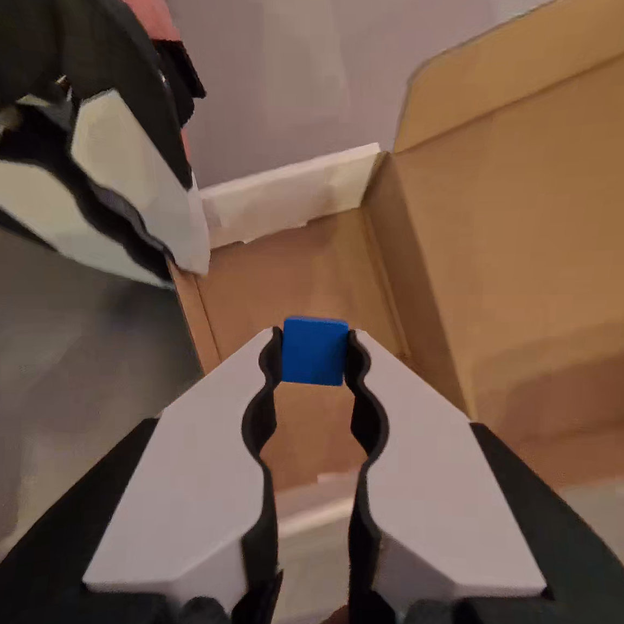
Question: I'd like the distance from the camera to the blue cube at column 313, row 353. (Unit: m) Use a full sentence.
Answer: The estimated depth of the blue cube at column 313, row 353 from the camera is 0.136 metres.

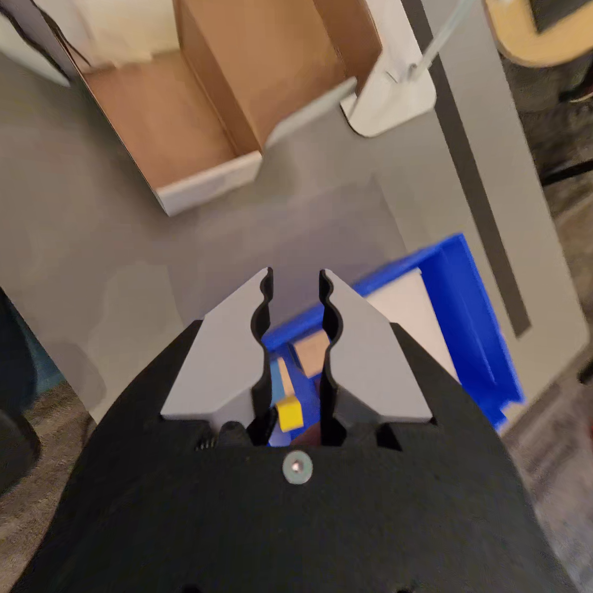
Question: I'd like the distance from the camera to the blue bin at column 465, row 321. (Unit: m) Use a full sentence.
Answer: The estimated depth of the blue bin at column 465, row 321 from the camera is 0.302 metres.

